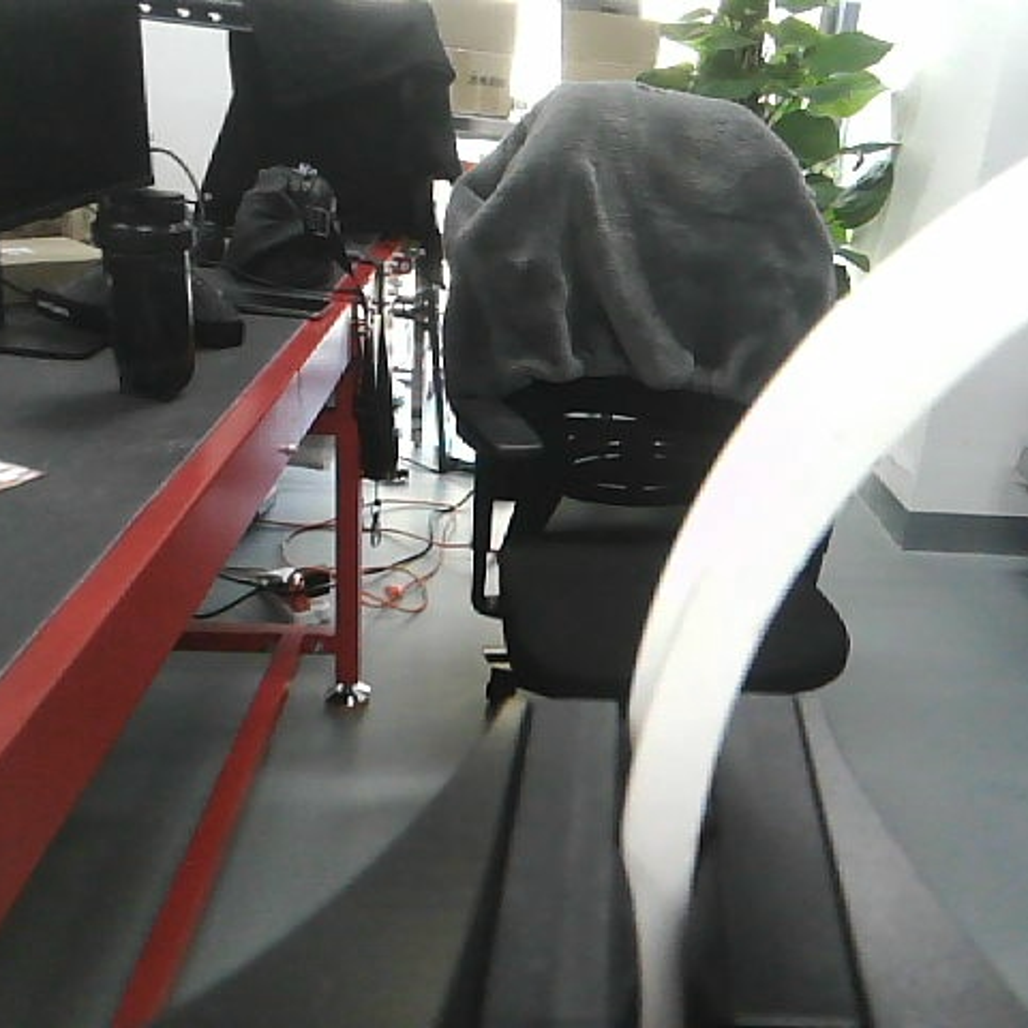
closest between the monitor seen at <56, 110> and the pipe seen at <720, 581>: the pipe
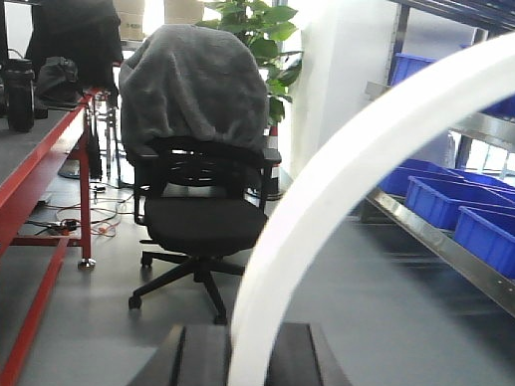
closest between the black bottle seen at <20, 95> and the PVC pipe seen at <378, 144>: the PVC pipe
